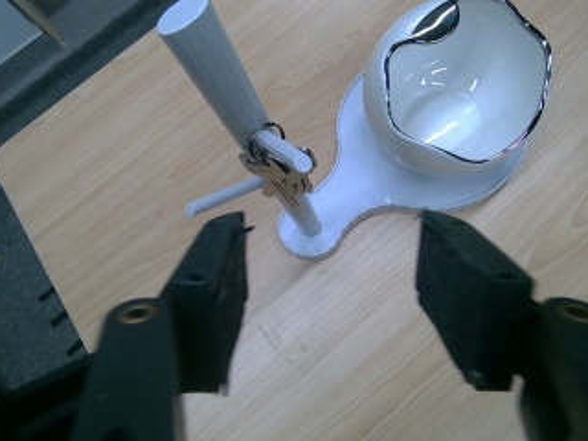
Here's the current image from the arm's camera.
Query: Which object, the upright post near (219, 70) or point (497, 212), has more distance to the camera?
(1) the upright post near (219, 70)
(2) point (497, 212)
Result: 2
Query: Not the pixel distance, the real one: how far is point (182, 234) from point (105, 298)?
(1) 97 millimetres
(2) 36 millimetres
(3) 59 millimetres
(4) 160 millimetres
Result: 1
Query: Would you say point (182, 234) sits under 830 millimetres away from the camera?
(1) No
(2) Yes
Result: 2
